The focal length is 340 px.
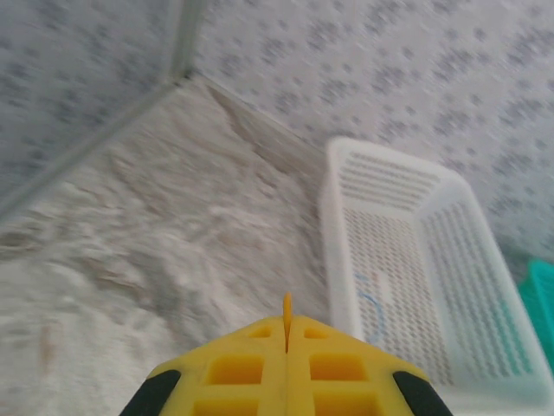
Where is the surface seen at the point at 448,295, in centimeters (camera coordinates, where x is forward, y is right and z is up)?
(50.8, 25.2, -13.2)

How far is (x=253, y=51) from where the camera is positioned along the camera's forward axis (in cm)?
55.0

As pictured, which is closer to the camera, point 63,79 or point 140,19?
point 63,79

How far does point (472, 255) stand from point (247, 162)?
36.5cm

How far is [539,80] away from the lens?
431 mm

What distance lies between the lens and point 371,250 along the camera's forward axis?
52.2cm

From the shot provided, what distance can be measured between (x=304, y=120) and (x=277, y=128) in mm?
50

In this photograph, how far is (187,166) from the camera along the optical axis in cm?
47.8

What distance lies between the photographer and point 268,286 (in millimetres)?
428

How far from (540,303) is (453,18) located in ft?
1.29

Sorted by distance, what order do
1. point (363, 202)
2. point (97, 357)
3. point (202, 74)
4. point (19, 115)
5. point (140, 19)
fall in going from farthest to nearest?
point (202, 74)
point (363, 202)
point (140, 19)
point (19, 115)
point (97, 357)

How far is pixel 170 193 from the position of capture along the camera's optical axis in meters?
0.44

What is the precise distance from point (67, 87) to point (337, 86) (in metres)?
0.37

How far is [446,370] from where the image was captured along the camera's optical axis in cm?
45.8

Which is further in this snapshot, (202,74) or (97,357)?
(202,74)

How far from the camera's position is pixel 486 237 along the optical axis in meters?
0.49

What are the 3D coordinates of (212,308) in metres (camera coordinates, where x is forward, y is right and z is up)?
(0.387, -0.078, -0.114)

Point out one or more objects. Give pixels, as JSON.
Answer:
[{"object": "white basket", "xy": [330, 217]}]
